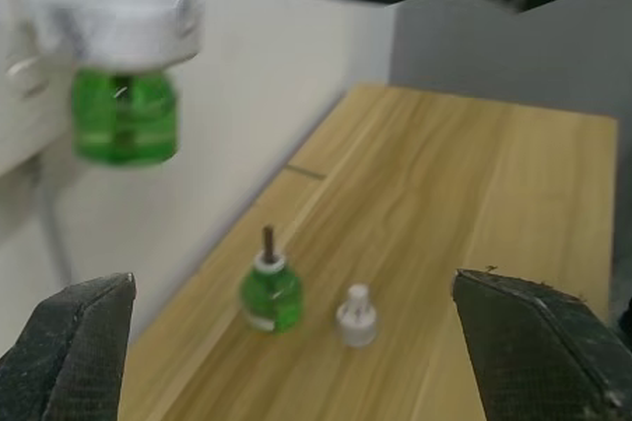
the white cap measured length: 0.04 m
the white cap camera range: 0.36 m
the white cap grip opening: 0.03 m
